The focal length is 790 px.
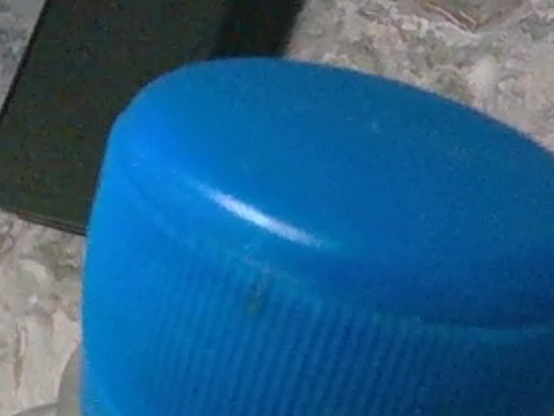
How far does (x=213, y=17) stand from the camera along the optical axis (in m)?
0.465

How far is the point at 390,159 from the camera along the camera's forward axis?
6.3cm

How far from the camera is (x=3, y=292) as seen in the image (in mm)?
602

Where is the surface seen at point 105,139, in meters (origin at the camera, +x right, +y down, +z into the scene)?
(-0.107, -0.043, 0.486)

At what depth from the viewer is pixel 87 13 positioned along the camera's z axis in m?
0.548

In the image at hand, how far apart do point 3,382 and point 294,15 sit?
1.098 feet

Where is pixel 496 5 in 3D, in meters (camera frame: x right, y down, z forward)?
(0.114, -0.106, 0.437)

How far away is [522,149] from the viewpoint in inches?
2.79

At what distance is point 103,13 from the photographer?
536 mm

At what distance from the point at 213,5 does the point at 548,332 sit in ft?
1.435

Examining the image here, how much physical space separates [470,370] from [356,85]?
0.033 meters

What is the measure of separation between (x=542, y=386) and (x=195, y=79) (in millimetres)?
37

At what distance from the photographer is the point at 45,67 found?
557mm

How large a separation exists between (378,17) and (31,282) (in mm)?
317

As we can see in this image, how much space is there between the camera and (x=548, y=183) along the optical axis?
6.5cm

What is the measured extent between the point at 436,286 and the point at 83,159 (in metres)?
0.460

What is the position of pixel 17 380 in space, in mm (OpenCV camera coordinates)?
(-191, 127, 553)

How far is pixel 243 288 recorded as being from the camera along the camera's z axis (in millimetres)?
50
